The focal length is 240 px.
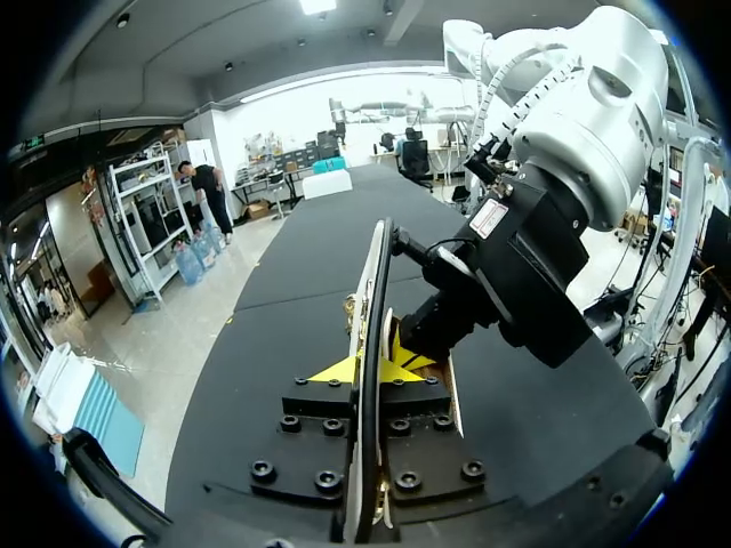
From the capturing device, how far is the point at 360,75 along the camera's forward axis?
164.52 inches

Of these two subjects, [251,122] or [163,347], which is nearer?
[163,347]

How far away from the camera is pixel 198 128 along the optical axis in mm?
3749

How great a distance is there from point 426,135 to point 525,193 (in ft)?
18.06

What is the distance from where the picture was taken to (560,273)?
10.3cm

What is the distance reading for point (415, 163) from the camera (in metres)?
4.04

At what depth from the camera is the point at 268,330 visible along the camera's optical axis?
437mm

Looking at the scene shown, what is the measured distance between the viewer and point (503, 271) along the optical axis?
0.11 m

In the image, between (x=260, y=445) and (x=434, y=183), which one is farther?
(x=434, y=183)

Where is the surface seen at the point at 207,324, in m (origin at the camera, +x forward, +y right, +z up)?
(1.854, -1.463, -0.495)

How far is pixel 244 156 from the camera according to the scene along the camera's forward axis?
4.70 m

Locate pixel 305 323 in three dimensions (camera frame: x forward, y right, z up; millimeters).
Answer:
(442, -114, -99)

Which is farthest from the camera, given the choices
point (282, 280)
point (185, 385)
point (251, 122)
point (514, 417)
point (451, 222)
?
point (251, 122)

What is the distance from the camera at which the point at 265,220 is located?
14.902ft

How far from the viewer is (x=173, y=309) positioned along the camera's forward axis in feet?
7.09

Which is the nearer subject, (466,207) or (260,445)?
(260,445)

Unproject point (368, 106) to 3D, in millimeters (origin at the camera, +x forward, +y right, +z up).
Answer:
(1226, 18, 1001)

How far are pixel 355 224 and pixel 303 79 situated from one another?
204.49 inches

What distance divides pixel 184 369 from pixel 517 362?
6.793 ft

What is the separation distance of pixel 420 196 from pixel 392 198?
136mm

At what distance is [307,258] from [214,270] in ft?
9.62

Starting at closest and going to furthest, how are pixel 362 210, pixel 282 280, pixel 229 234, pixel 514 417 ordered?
pixel 514 417 < pixel 282 280 < pixel 362 210 < pixel 229 234

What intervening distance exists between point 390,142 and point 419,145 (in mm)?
1099
